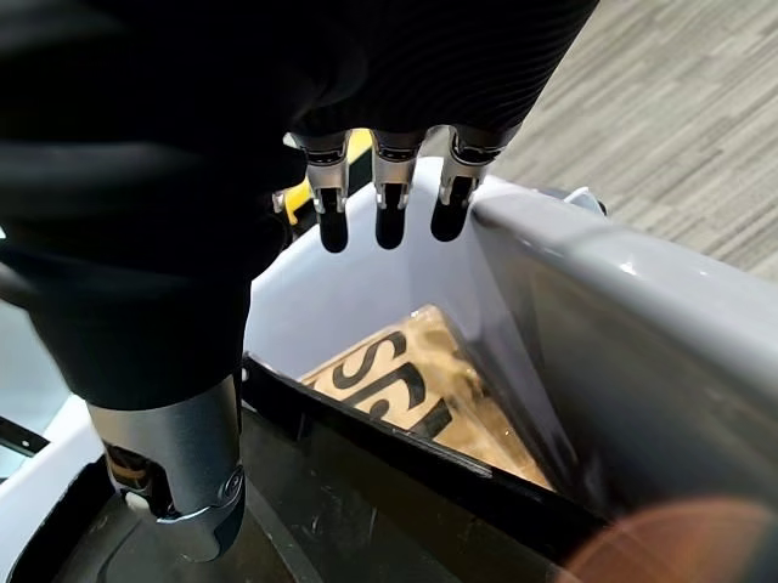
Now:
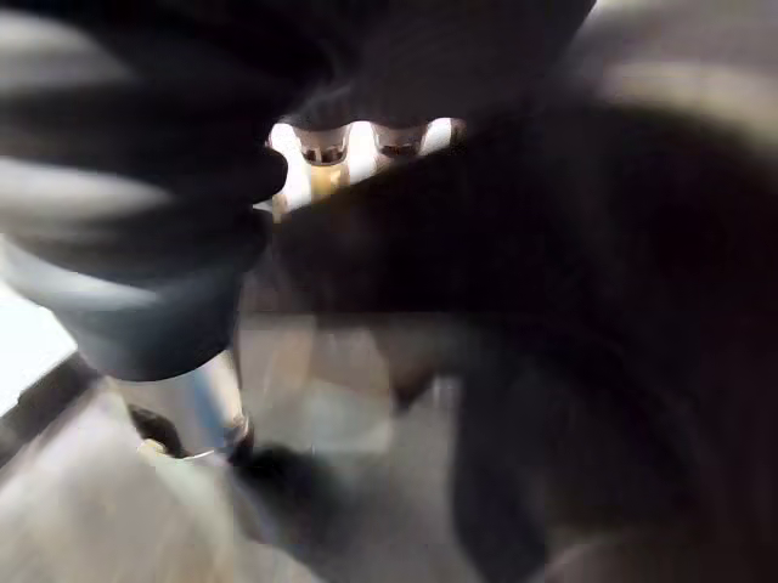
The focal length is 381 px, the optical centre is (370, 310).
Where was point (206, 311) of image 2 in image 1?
on the gripper
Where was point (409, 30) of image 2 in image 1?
on the gripper
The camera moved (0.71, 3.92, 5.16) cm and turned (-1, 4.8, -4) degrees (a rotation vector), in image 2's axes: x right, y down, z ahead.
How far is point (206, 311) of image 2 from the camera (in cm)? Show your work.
In image 1: it moves with the camera, so can't triangulate
Estimated depth ≈ 6.9 cm
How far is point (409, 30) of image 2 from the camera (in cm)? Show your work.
In image 1: it moves with the camera, so can't triangulate
Estimated depth ≈ 6.7 cm
